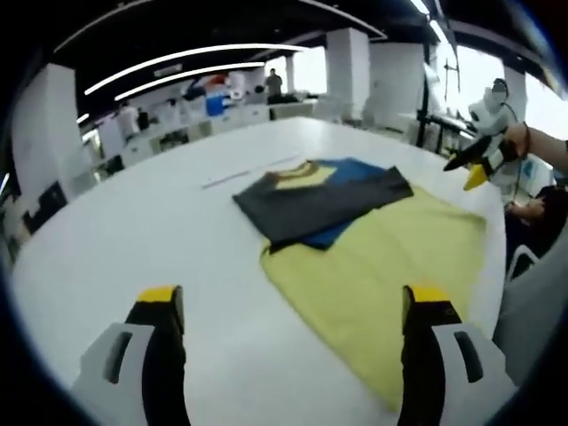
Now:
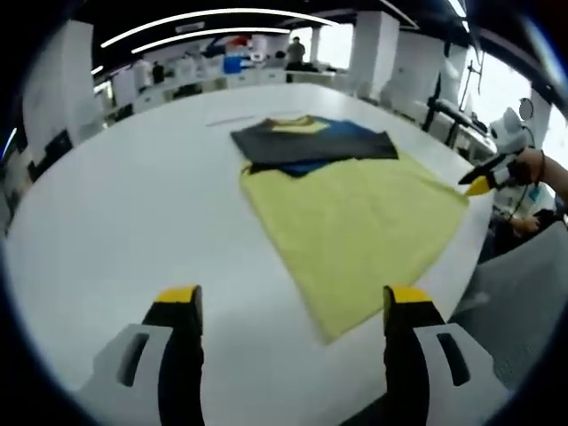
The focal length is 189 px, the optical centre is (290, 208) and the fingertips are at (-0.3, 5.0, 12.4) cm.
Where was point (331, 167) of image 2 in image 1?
[354, 226]
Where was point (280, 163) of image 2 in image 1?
[300, 236]
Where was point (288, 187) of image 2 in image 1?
[317, 264]
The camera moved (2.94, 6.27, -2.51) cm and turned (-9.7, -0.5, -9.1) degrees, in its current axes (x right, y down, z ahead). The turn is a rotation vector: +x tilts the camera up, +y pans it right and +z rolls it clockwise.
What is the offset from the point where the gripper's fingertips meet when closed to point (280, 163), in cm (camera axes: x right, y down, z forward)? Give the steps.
Same point in image 1: (300, 236)
Lens distortion: small
Without the rotation = (300, 236) rotated by (9.7, 0.5, 9.1) degrees = (300, 205)
Shift in y = 205 - 163 = 42 px
Pixels from centre = 205 - 208 = -3 px
Depth = (focal length * move down - pixels from centre * move ahead) / shift = (189 * 6.27 - (-3) * (-2.51)) / 42 = (1185.03 - 7.53) / 42 = 1177.5 / 42 = 28.0 cm
Right of the camera: about -1.7 cm
Down from the camera: about -6.8 cm
Offset = (right, down, depth) - fingertips = (-1.7, -6.8, 28.0) - (-0.3, 5.0, 12.4) = (-1.4, -11.8, 15.6) cm
Is that point where the fingertips would close? no
